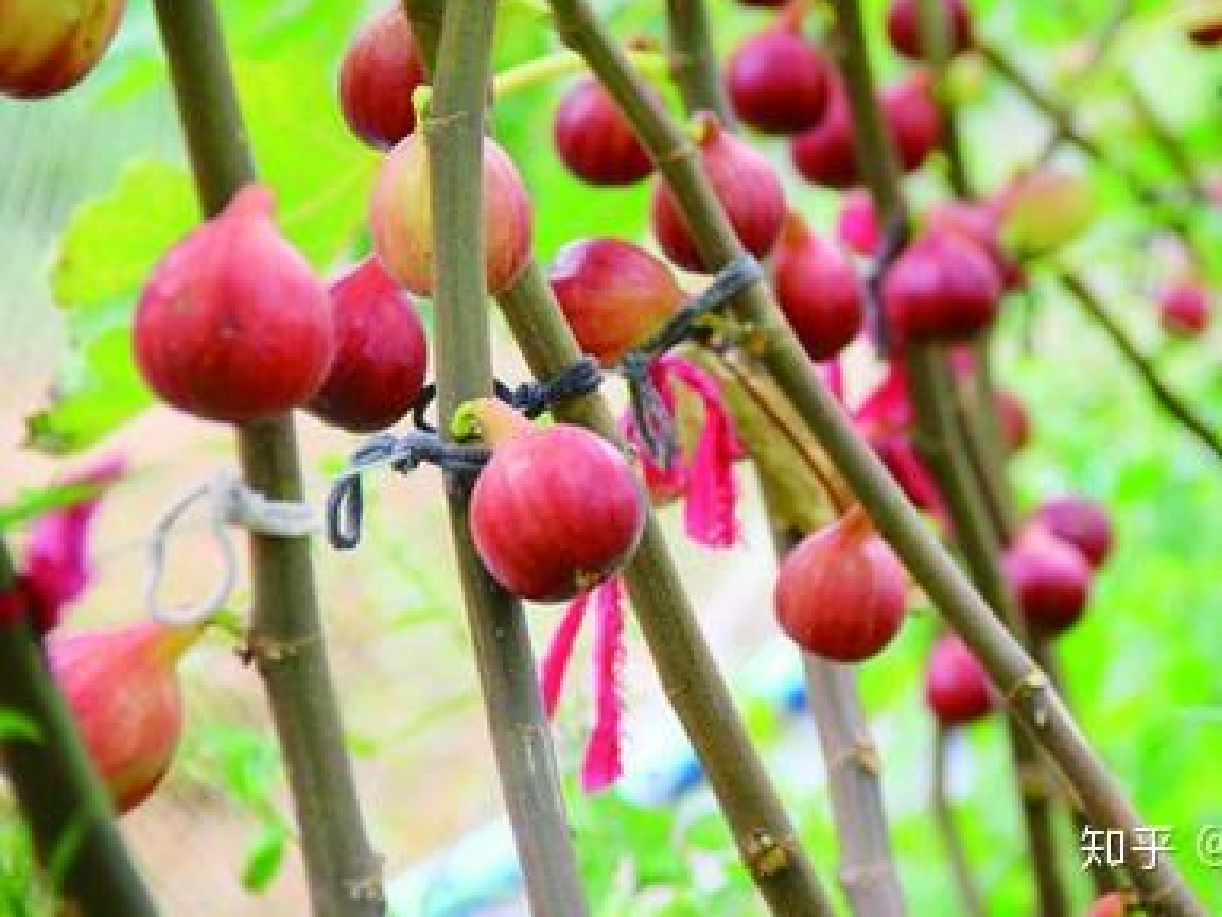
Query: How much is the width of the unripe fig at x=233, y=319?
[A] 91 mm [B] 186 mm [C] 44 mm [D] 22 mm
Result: C
